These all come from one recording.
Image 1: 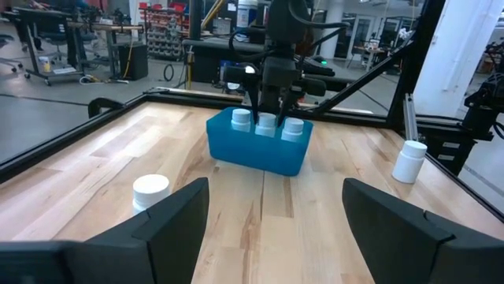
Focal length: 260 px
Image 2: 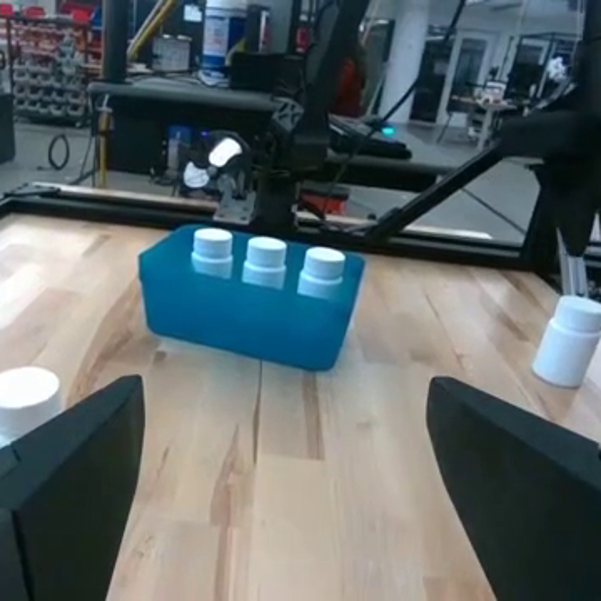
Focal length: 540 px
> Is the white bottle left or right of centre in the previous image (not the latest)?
Right.
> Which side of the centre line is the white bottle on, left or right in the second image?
Right.
